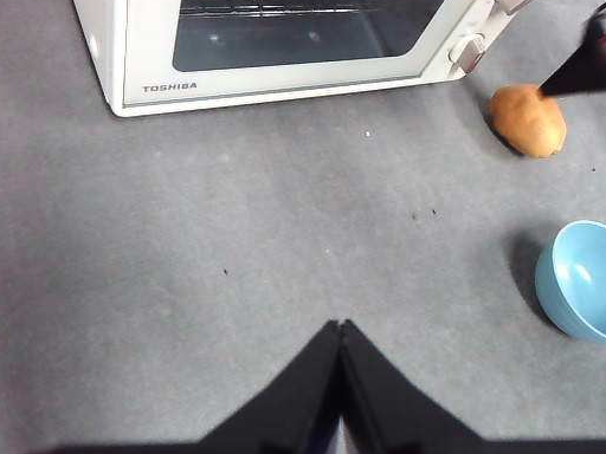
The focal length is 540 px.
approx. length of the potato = 9.2 cm
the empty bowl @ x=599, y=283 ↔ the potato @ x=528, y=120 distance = 18.2 cm
